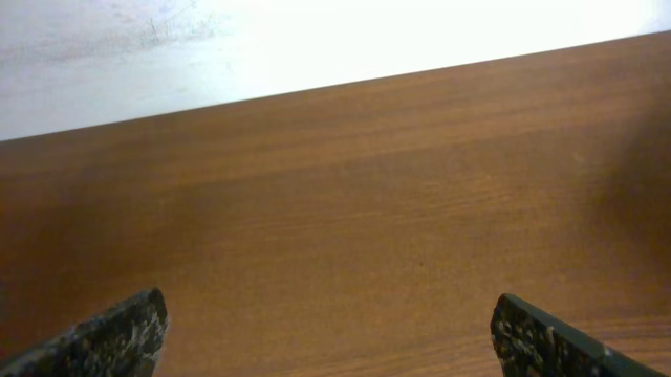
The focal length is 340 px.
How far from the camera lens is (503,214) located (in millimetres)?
391

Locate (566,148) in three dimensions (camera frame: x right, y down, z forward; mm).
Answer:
(292, -53, 428)

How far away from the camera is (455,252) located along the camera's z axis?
1.228 feet

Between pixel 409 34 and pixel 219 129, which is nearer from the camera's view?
pixel 409 34

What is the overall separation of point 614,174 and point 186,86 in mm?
588

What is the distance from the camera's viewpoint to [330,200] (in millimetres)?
429

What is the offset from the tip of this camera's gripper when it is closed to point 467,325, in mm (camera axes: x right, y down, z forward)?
(130, 100, 239)

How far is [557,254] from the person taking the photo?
359 mm

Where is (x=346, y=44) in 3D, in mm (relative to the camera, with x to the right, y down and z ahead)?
(14, -207, 484)

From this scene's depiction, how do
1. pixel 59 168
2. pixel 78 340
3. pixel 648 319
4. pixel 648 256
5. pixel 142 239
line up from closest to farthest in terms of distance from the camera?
pixel 78 340, pixel 648 319, pixel 648 256, pixel 142 239, pixel 59 168

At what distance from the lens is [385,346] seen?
33.3 centimetres

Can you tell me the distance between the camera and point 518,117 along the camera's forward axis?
463 mm

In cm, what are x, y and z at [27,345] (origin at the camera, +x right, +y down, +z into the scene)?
(-34.5, 17.4, 37.8)

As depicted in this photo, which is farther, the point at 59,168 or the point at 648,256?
the point at 59,168

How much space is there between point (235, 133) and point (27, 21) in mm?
275

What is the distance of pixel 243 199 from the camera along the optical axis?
44.6 cm

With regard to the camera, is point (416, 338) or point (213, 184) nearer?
point (416, 338)

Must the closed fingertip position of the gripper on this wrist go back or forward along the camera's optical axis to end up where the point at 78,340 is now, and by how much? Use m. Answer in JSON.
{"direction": "back", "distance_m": 0.032}

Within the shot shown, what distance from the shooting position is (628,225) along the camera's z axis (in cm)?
36.6

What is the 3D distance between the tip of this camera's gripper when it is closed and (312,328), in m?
0.279

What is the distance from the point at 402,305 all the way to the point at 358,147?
0.217 metres

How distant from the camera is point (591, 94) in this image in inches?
18.42

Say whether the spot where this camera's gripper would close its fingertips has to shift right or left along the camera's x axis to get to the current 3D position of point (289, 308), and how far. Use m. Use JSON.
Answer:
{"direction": "left", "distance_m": 0.049}

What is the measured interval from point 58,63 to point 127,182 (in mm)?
185

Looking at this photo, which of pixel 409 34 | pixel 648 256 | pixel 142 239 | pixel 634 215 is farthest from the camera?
pixel 409 34

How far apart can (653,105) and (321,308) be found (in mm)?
505

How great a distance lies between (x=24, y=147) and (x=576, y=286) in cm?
80.3
